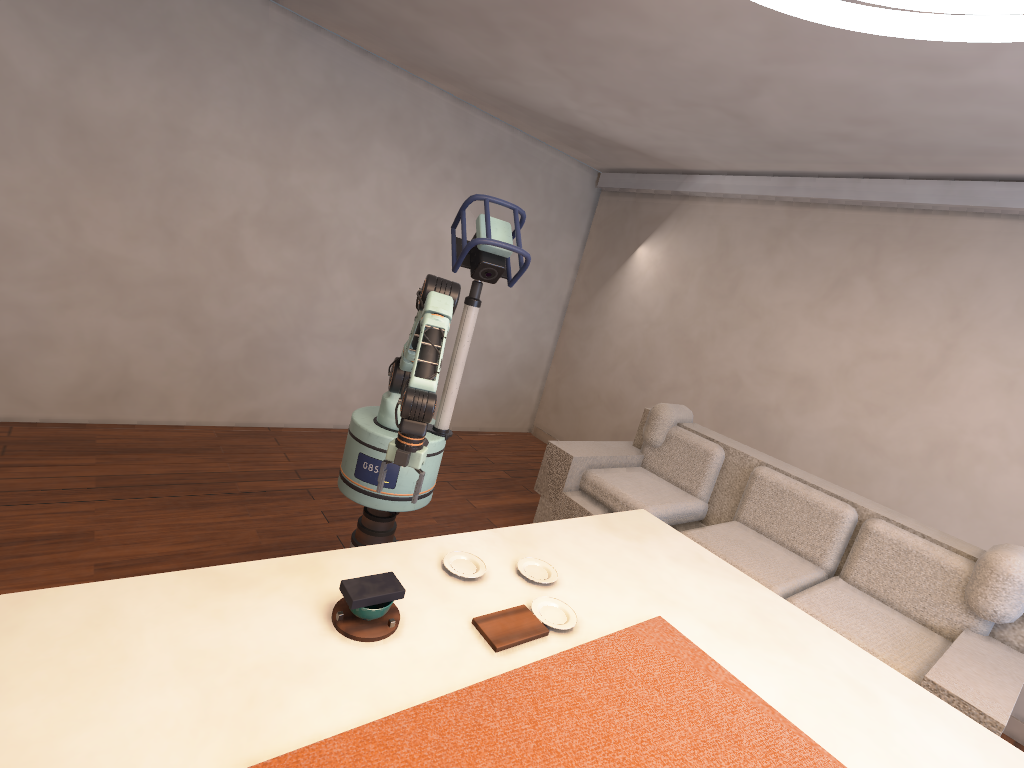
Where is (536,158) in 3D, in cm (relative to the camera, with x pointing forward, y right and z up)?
(447.2, 21.3, 195.9)

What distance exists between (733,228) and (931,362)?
161.5cm

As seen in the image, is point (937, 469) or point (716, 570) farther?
point (937, 469)

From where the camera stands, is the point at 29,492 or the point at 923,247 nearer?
the point at 29,492

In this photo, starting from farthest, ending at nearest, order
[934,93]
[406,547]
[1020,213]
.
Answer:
[1020,213]
[934,93]
[406,547]

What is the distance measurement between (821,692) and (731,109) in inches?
107.73

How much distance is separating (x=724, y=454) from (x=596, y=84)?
2.239 metres

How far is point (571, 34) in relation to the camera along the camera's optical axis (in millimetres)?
2450

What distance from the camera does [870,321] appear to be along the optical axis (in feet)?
10.520

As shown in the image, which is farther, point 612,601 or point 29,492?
point 29,492

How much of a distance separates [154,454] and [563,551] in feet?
8.735

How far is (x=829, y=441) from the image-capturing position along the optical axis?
333.0cm

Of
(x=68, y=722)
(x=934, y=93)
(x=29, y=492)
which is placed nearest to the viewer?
(x=68, y=722)

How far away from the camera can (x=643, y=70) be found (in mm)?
2613

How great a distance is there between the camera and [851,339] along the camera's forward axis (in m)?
3.278

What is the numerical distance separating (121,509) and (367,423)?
163.2 cm

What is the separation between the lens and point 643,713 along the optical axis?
1.043m

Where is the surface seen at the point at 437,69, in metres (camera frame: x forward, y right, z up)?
(3.402, -0.492, 2.079)

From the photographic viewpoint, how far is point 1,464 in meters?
2.546

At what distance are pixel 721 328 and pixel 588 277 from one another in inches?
59.87

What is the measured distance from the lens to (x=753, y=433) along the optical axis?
3.706 meters

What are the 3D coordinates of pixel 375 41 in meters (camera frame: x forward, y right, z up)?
(3.214, -0.852, 2.139)

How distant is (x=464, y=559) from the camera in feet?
4.679
